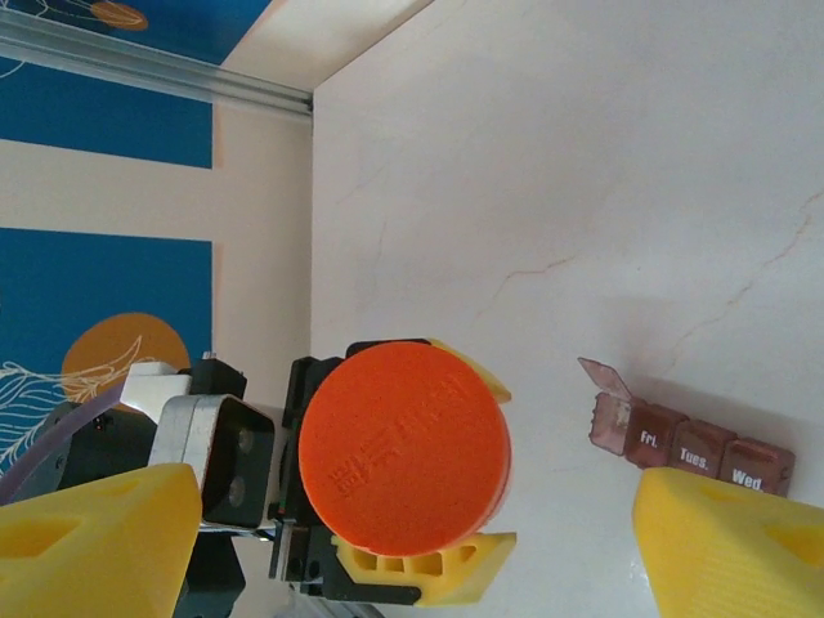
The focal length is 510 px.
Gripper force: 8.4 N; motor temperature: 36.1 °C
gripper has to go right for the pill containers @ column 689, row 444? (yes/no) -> Yes
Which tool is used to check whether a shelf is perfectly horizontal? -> A spirit level
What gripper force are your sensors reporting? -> 8.4 N
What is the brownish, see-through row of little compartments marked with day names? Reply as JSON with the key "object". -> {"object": "pill organizer"}
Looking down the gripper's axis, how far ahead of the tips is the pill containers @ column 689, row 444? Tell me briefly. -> Roughly 16.3 cm.
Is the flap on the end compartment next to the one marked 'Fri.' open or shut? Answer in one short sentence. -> The flap is open.
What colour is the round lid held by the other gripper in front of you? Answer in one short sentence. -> The round lid is orange.
